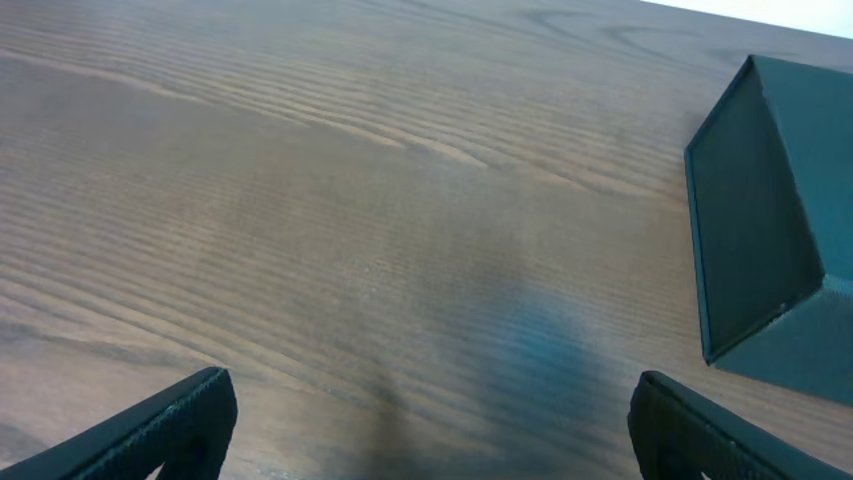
1. Give the along-axis distance from the fingertip plane to the box at (x=768, y=154). Give it in inches.
Estimated 6 inches.
2. the move, not forward, that aims the claw at the box at (x=768, y=154), in inches?
It needs 7 inches to the right and 1 inch up.
